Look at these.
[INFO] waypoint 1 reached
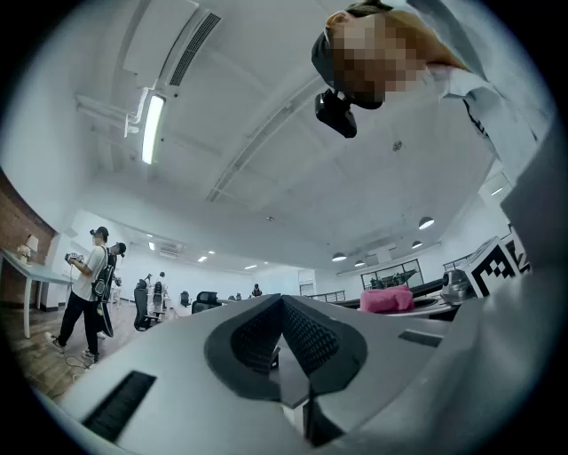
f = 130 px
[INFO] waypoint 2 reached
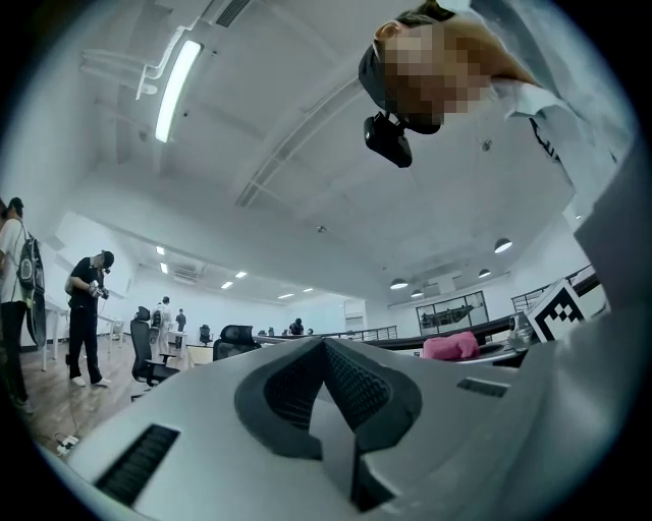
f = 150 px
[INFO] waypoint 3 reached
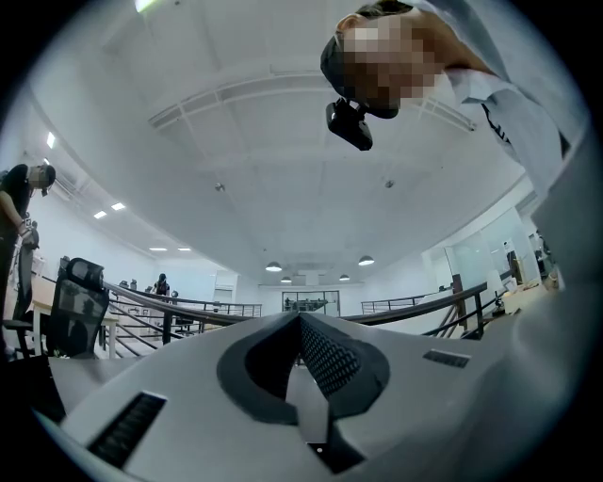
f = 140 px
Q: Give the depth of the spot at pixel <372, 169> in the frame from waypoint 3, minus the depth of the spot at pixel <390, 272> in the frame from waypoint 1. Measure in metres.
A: -2.60 metres.
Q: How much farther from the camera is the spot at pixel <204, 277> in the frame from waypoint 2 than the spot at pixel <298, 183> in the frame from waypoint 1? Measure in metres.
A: 1.82 metres.
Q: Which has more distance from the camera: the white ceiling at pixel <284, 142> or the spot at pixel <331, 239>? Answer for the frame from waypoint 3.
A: The spot at pixel <331, 239>.
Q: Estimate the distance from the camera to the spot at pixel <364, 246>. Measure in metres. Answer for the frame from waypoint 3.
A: Roughly 5.95 metres.
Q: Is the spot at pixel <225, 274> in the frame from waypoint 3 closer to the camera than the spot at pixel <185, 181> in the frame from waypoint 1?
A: No.
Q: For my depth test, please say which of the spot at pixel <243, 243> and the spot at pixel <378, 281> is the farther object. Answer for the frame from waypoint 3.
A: The spot at pixel <378, 281>.
